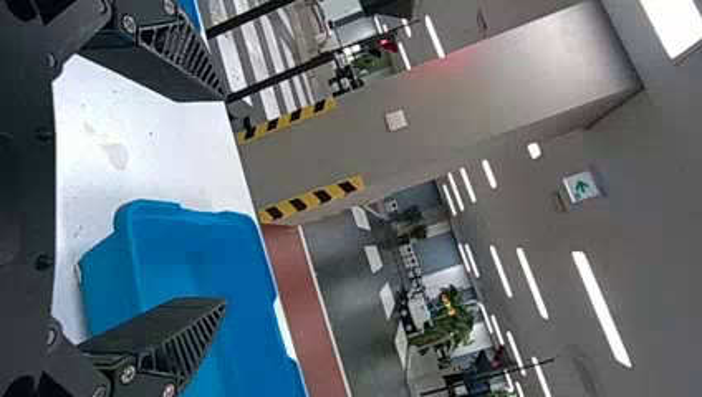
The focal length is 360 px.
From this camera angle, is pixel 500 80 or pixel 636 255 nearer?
pixel 500 80

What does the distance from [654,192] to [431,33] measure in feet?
17.01

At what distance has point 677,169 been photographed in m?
2.23

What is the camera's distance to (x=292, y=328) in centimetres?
264.3

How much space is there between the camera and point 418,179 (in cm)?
292.6

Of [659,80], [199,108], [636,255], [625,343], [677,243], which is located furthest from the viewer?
[625,343]

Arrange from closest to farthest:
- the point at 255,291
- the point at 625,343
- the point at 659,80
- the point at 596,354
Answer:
the point at 255,291 < the point at 659,80 < the point at 625,343 < the point at 596,354

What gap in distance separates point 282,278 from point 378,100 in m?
1.52

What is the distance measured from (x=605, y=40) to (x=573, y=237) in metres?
2.38

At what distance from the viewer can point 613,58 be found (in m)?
2.31

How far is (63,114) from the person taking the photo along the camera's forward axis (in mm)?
347

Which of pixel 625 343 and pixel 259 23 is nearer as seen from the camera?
pixel 625 343

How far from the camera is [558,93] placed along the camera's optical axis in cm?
234.3

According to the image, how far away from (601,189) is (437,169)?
152.3 cm

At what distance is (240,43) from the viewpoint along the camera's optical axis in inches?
143.16

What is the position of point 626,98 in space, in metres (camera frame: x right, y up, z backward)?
(1.838, 0.672, -2.426)

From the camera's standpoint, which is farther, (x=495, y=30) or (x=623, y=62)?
(x=495, y=30)

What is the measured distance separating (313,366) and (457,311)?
6.05 metres

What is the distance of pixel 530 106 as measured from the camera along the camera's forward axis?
2.37 metres

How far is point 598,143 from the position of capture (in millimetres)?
2939

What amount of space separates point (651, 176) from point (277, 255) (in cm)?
274.8

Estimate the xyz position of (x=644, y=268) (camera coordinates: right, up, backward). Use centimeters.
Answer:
(237.3, -59.4, -293.3)

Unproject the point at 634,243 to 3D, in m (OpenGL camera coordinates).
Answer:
(2.300, -0.391, -2.945)
